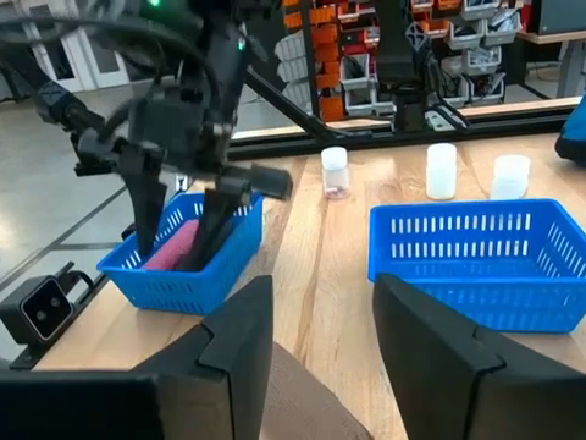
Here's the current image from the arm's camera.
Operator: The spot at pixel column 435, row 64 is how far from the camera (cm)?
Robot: About 62.2 centimeters from the camera.
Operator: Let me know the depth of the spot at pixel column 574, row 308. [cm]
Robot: About 26.3 centimeters from the camera.
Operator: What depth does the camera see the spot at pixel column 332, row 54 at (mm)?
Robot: It's 2629 millimeters away.
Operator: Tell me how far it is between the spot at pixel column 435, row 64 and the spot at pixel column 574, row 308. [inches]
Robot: Around 18.4 inches.
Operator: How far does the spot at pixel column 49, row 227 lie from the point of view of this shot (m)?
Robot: About 2.576 meters from the camera.
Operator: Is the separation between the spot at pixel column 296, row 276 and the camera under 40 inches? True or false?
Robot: True
